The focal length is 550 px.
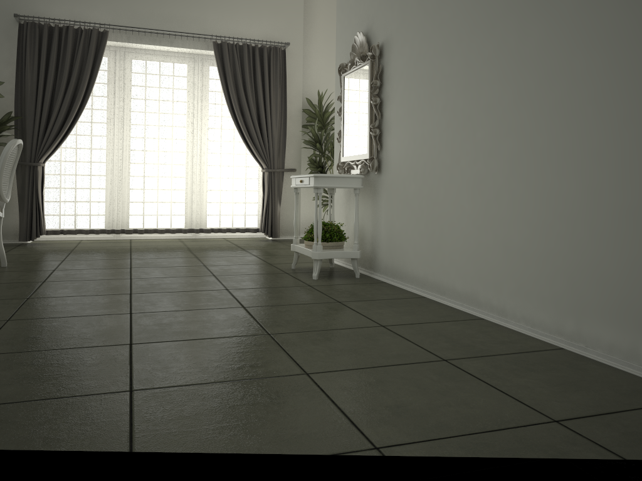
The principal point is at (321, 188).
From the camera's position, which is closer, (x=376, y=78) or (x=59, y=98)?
(x=376, y=78)

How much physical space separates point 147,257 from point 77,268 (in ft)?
2.89

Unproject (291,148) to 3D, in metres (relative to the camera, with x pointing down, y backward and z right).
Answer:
(-0.55, -7.67, -0.40)

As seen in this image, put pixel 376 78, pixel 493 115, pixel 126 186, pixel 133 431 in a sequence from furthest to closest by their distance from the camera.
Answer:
pixel 126 186
pixel 376 78
pixel 493 115
pixel 133 431

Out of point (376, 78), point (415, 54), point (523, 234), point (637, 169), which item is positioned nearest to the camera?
point (637, 169)

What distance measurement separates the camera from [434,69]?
3.57 m

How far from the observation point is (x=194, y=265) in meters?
4.89

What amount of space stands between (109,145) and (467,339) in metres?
5.58

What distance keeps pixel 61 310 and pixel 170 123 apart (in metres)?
4.39

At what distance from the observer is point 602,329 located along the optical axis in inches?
89.4

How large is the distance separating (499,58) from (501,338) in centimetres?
144

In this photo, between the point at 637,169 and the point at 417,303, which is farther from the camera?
the point at 417,303

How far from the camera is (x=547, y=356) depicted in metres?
2.31

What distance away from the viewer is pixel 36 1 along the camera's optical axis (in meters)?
6.63

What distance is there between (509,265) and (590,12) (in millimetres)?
1253

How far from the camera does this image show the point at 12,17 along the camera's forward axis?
655cm

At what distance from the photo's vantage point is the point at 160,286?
381 cm

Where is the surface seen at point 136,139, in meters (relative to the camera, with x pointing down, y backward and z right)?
(-0.60, -6.92, -2.31)

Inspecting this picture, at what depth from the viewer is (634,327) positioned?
213 cm

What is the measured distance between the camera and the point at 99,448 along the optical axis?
1439 millimetres

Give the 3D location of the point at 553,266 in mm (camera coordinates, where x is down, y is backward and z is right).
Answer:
(360, -2543, 1067)

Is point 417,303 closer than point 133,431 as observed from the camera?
No

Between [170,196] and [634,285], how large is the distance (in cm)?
590
